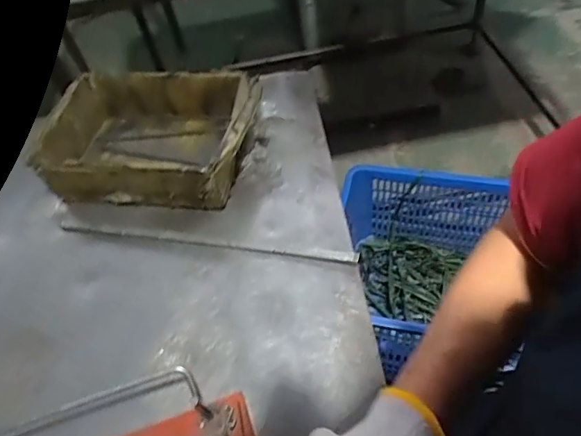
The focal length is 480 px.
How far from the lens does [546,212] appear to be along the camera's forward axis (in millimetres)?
313

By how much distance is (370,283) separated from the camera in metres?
1.223

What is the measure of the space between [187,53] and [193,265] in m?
1.569

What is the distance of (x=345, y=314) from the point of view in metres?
0.485

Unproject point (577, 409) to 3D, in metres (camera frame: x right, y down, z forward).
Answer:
(0.144, 0.096, 0.238)

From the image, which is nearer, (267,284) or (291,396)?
(291,396)

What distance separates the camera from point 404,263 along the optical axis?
1.235 m

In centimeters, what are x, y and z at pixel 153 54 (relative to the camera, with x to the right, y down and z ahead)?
(-45.9, -54.6, 159.5)

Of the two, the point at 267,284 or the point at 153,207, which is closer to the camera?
the point at 267,284

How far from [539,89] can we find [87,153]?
1.467 metres

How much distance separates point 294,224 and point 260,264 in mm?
67

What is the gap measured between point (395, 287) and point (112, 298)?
2.609 ft

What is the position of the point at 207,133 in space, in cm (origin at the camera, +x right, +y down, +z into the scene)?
(-11.3, -11.5, 65.0)

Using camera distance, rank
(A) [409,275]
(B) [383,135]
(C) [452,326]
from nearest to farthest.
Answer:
(C) [452,326]
(A) [409,275]
(B) [383,135]

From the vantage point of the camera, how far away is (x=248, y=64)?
5.319 feet

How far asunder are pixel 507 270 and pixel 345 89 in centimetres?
129.0

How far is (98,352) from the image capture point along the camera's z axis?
1.586 feet

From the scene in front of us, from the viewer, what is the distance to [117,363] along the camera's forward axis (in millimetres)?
476

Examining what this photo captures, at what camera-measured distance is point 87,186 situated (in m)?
0.583

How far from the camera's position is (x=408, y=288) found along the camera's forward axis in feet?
3.822

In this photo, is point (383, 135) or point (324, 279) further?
point (383, 135)

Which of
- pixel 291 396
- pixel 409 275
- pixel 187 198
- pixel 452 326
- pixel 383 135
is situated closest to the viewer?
pixel 452 326
